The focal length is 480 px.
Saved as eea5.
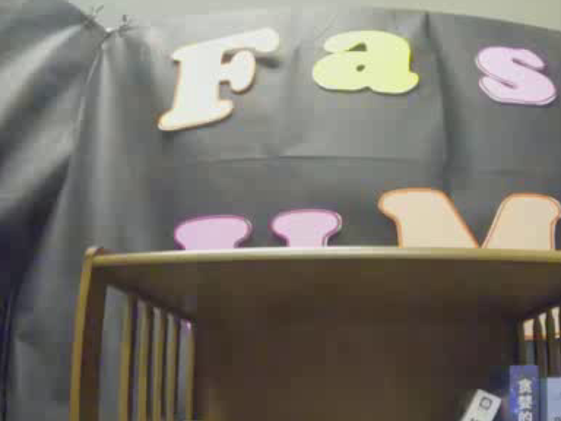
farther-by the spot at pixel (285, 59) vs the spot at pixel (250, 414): 18.0 in.
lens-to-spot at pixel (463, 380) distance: 26.1 in.
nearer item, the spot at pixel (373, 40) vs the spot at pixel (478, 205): The spot at pixel (478, 205).
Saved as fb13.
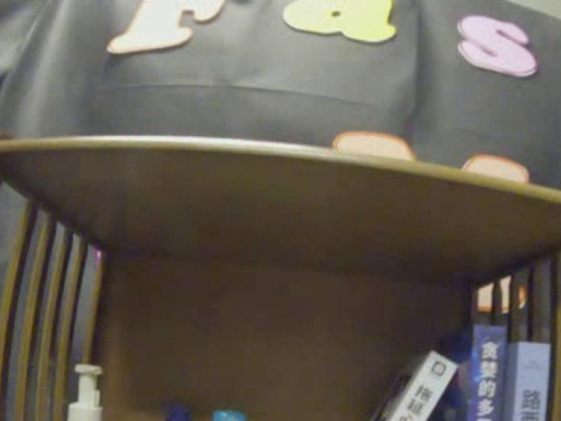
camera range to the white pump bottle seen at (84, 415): 18.9 in.
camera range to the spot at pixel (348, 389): 23.5 in.
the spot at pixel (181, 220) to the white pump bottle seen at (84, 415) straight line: 11.1 in.
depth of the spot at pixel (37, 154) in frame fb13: 14.4 in.
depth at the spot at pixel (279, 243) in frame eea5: 34.0 in.
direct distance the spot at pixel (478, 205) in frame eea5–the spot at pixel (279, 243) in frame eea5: 15.0 in.
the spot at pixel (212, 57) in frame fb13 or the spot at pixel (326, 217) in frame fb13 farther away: The spot at pixel (212, 57) in frame fb13.
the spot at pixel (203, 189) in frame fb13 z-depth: 17.0 in.
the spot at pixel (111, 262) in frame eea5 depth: 18.7 in.
